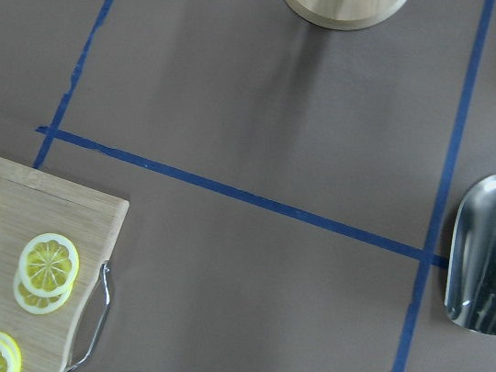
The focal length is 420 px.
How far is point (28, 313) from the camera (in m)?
0.407
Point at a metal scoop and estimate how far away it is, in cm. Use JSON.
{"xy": [486, 300], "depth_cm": 36.7}
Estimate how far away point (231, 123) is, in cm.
44.4
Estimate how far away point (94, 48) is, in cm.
47.7
